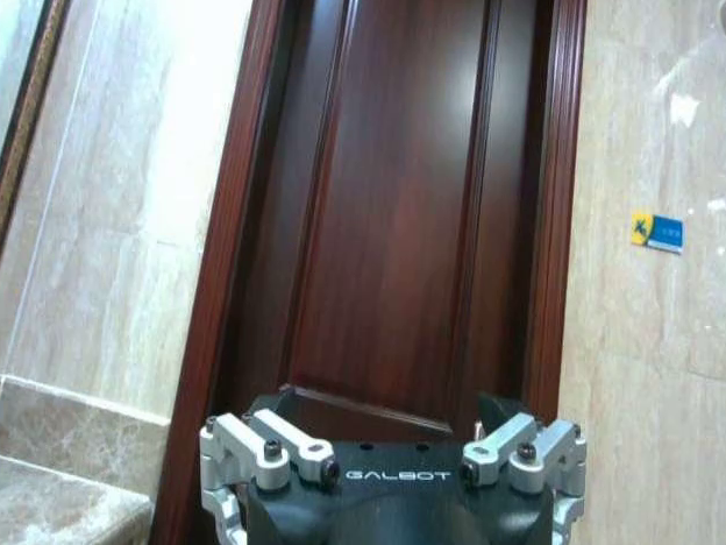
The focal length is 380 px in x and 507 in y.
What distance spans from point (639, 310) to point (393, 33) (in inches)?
30.78

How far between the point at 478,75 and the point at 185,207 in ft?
2.55

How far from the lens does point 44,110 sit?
893 mm

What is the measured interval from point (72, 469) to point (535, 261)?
1.03m

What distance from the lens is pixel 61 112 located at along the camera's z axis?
893 mm

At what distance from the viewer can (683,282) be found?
0.84 m

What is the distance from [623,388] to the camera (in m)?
0.80

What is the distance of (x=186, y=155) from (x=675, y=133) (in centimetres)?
114.1

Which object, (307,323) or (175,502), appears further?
(307,323)

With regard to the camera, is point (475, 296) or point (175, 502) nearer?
point (175, 502)

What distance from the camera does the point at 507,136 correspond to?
0.98m

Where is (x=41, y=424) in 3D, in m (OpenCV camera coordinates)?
(-0.656, 0.232, 0.775)

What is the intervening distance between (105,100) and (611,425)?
4.139 ft

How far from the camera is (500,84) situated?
3.289 feet

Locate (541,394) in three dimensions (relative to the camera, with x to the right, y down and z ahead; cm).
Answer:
(37.4, 19.2, 79.2)

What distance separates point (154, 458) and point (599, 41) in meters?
1.23

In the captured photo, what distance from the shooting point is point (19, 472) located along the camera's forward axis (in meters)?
0.74

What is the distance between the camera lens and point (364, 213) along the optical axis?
96.4 centimetres

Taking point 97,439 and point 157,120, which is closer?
point 97,439

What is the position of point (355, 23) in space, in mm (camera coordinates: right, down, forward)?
(-21, -502, 1026)

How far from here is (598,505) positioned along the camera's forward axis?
0.77 meters
